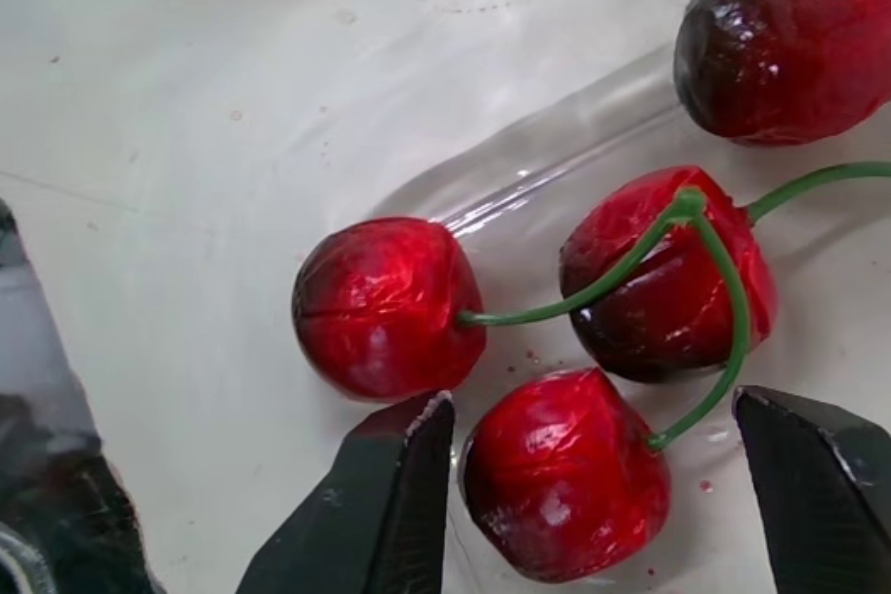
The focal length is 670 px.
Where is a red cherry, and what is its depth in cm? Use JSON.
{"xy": [564, 477], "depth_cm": 9.3}
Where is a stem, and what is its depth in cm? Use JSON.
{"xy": [742, 311], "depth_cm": 9.1}
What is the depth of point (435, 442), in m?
0.10
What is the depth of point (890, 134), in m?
0.10
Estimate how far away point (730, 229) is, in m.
0.10
